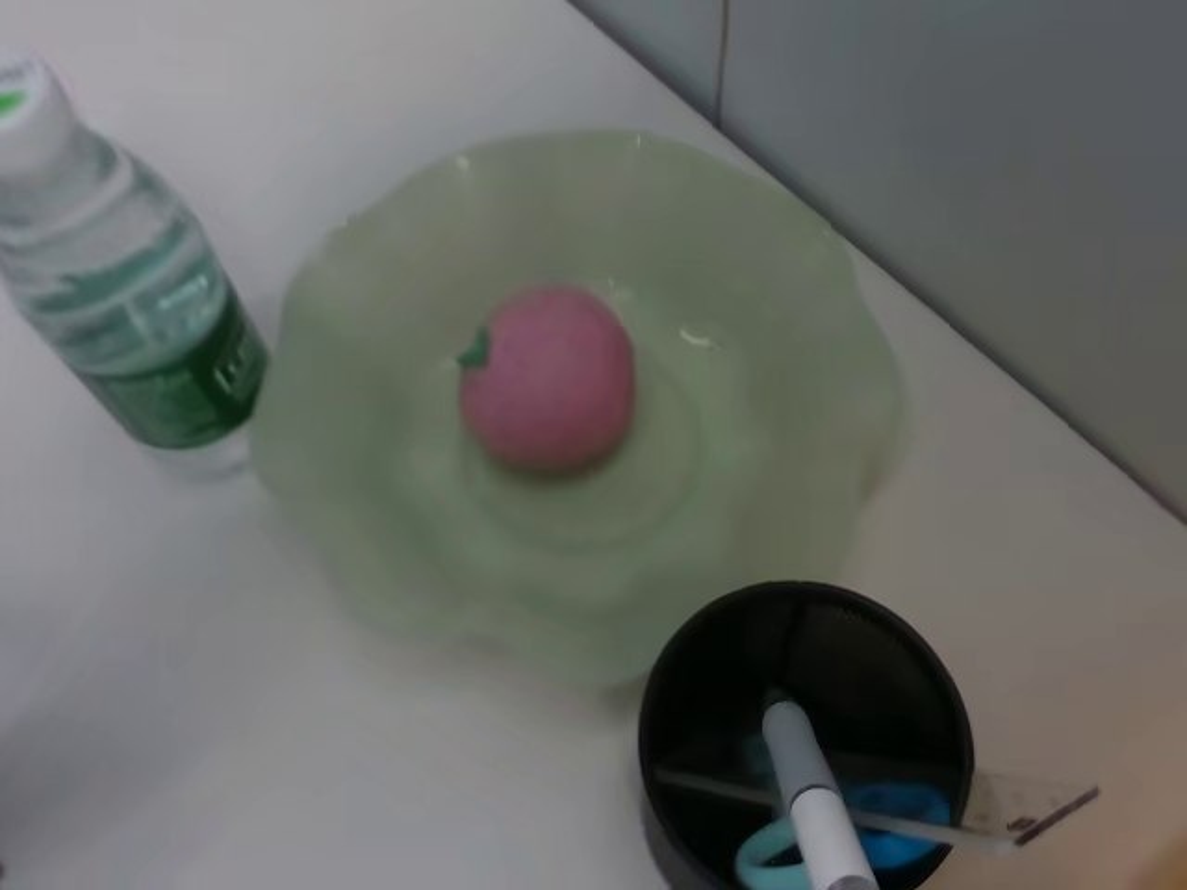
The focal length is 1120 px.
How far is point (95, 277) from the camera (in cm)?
33.0
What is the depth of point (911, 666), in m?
0.295
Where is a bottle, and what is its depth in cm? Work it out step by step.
Position in the image: (108, 264)
Edges: (27, 320), (171, 192)
Size in pixels = √((171 − 27)² + (320 − 192)²) = 193 px
Physical size ≈ 5.9 cm
Depth = focal length × physical size / size in pixels = 1120 × 5.9 / 193 = 34.2 cm
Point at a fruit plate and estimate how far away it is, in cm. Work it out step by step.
Position in the image: (768, 397)
Edges: (283, 318), (871, 479)
Size in pixels = √((871 − 283)² + (479 − 318)²) = 610 px
Physical size ≈ 21.2 cm
Depth = focal length × physical size / size in pixels = 1120 × 21.2 / 610 = 38.9 cm
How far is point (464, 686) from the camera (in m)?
0.392
